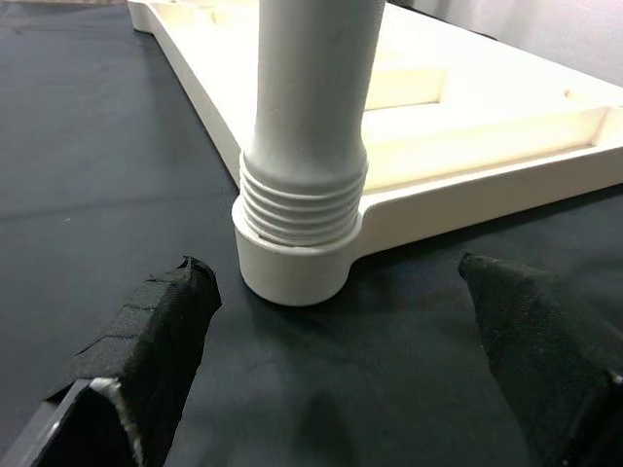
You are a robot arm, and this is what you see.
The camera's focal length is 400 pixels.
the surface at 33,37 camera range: 0.468m
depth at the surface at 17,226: 0.207m
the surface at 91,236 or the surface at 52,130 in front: the surface at 91,236
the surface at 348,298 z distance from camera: 0.183m
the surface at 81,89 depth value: 0.357m
